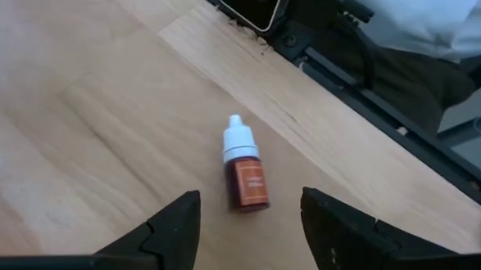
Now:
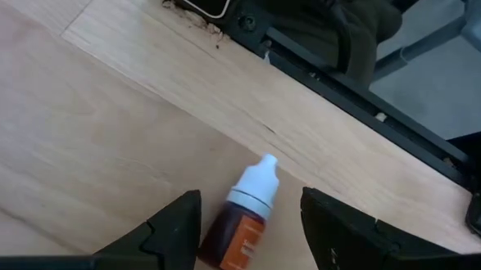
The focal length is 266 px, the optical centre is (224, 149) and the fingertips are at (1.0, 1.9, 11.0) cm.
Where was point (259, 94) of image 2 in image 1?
[289, 91]
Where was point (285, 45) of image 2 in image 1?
[320, 62]
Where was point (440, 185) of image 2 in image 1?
[460, 202]
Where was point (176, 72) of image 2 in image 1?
[227, 66]
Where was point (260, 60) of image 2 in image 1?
[295, 68]
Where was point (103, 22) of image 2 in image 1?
[185, 28]
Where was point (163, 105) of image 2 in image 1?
[212, 85]
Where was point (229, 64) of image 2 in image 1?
[269, 66]
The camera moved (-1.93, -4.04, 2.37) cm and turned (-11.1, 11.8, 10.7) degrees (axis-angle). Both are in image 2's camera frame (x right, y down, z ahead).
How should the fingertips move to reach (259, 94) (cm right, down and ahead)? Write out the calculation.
In image 1: (289, 91)
Lens distortion: small
Without the rotation = (289, 91) rotated by (11.1, -11.8, -10.7) degrees = (218, 30)
Shift in y = 30 - 94 = -64 px
Pixels from centre = 30 - 149 = -119 px
Depth = (focal length * move down - pixels from centre * move ahead) / shift = (266 * (-4.04) - (-119) * 2.37) / (-64) = (-1074.64 - (-282.03)) / (-64) = -792.61 / (-64) = 12.4 cm
Right of the camera = (x - centre x) * depth / focal length = (259 - 224) * 12.4 / 266 = 1.6 cm
Down from the camera = (y - centre y) * depth / focal length = (94 - 149) * 12.4 / 266 = -2.6 cm
From the fingertips = (right, down, depth) - fingertips = (1.6, -2.6, 12.4) - (1.0, 1.9, 11.0) = (0.6, -4.5, 1.4) cm
If I closed now, would that point be between the fingertips? no
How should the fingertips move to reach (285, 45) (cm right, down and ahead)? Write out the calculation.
In image 1: (320, 62)
Lens distortion: small
Without the rotation = (320, 62) rotated by (11.1, -11.8, -10.7) degrees = (244, -6)
Shift in y = -6 - 45 = -51 px
Pixels from centre = -6 - 149 = -155 px
Depth = (focal length * move down - pixels from centre * move ahead) / shift = (266 * (-4.04) - (-155) * 2.37) / (-51) = (-1074.64 - (-367.35)) / (-51) = -707.29 / (-51) = 13.9 cm
Right of the camera = (x - centre x) * depth / focal length = (285 - 224) * 13.9 / 266 = 3.2 cm
Down from the camera = (y - centre y) * depth / focal length = (45 - 149) * 13.9 / 266 = -5.4 cm
From the fingertips = (right, down, depth) - fingertips = (3.2, -5.4, 13.9) - (1.0, 1.9, 11.0) = (2.2, -7.3, 2.9) cm
If I closed now, would that point be between the fingertips? no
